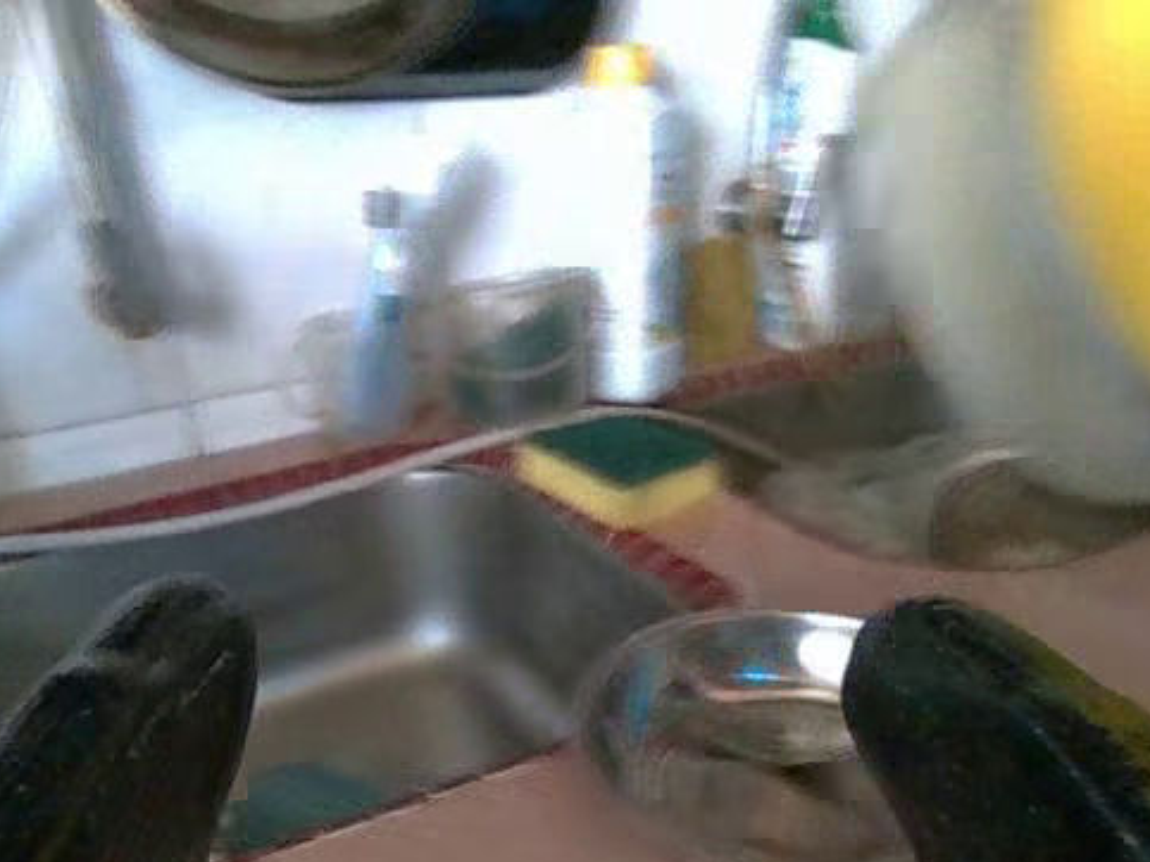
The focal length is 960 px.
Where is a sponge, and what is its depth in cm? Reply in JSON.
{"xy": [627, 470], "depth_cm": 50.6}
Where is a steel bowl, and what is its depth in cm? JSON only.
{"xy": [710, 725], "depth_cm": 33.7}
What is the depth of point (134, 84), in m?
0.554
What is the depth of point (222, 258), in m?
0.611
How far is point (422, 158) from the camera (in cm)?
64.0
